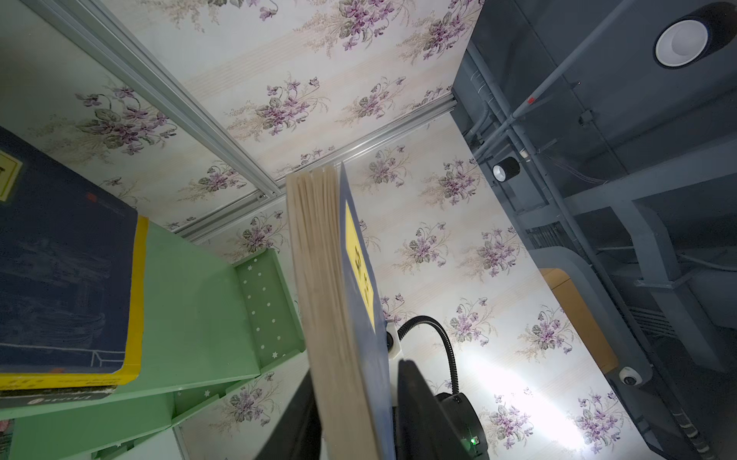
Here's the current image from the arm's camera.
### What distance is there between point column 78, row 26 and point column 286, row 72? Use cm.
25.8 centimetres

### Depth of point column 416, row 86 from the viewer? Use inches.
24.8 inches

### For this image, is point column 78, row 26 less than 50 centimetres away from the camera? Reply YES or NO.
YES

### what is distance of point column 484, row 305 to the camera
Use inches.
27.1 inches

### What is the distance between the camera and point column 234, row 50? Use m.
0.353 metres

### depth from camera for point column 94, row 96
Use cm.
31.5 centimetres

